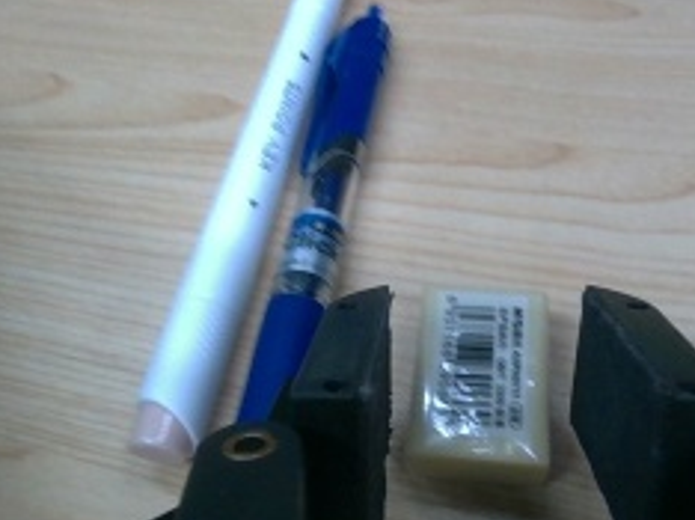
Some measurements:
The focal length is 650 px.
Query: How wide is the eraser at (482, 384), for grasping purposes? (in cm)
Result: Maybe 2.1 centimetres.
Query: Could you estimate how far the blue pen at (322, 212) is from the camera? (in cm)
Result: Somewhere near 13.0 centimetres.
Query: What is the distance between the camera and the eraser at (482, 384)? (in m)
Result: Roughly 0.106 metres.
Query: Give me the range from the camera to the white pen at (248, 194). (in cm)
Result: Estimated at 13.3 centimetres.
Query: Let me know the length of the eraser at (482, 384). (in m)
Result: I'd say 0.034 metres.
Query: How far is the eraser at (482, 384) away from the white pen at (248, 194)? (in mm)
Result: The distance is about 64 millimetres.
